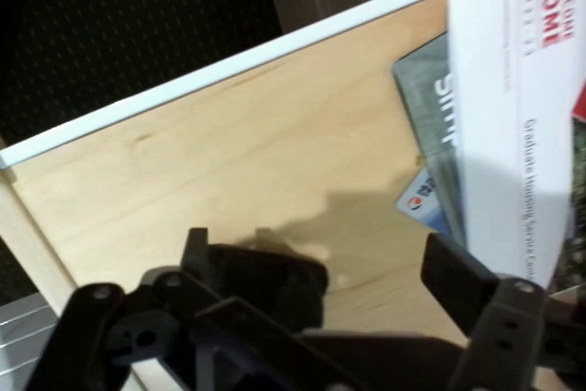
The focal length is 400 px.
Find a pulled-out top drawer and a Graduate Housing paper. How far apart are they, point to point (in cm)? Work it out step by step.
Pulled-out top drawer: pixel (223, 162), depth: about 22.0 cm
Graduate Housing paper: pixel (511, 136), depth: about 21.7 cm
Difference across the image: about 15.7 cm
Depth difference = 22.0 - 21.7 = 0.3 cm
Distance = sqrt(difference across the image^2 + depth difference^2) = sqrt(15.7^2 + 0.3^2) = 15.7 cm
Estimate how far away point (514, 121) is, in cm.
21.4
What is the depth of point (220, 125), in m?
0.21
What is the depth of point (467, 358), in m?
0.08
